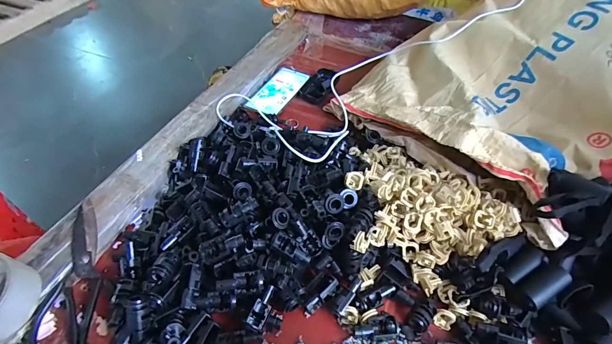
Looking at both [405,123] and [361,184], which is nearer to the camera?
[361,184]

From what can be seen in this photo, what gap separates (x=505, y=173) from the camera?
485mm

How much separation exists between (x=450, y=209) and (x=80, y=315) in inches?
19.00

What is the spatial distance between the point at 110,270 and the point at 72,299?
5.4 cm

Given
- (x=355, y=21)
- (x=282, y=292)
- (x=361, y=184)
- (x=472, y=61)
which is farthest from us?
(x=355, y=21)

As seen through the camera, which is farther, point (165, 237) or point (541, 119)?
point (541, 119)

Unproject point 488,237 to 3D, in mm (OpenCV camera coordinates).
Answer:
(237, 85, 465)

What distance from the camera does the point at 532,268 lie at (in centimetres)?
45.6

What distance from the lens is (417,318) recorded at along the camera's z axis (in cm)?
43.8

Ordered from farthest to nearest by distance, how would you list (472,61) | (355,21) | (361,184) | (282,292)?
(355,21)
(472,61)
(361,184)
(282,292)

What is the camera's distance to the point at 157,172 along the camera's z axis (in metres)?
0.555

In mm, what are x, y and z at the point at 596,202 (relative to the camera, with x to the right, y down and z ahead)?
(360, 37, 444)

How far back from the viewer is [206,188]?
507mm

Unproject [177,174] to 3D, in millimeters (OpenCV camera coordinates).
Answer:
(-194, 3, 534)

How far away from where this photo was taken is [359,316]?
438 mm

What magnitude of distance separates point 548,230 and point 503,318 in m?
0.128

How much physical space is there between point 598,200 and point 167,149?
0.609m

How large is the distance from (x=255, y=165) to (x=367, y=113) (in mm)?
242

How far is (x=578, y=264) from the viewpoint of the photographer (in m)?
0.470

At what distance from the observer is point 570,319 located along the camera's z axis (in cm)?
43.6

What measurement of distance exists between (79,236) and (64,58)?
2308mm

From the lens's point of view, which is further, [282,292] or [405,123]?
[405,123]

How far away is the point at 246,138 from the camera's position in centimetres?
57.2
